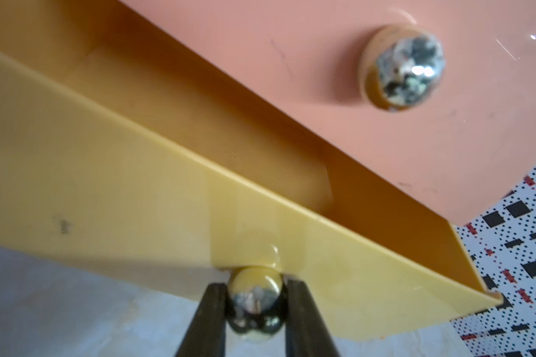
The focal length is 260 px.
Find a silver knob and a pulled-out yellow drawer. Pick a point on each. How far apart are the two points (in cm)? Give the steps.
Silver knob: at (255, 317), depth ≈ 8.1 cm
Pulled-out yellow drawer: at (67, 140), depth ≈ 5.4 cm
Gap in the image plane ≈ 6.4 cm
Depth gap = 8.1 - 5.4 = 2.7 cm
Straight-line distance = sqrt(gap in the image plane^2 + depth gap^2) = sqrt(6.4^2 + 2.7^2) = 6.9 cm
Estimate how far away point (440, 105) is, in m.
0.09
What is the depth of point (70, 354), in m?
0.15
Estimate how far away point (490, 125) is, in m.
0.09
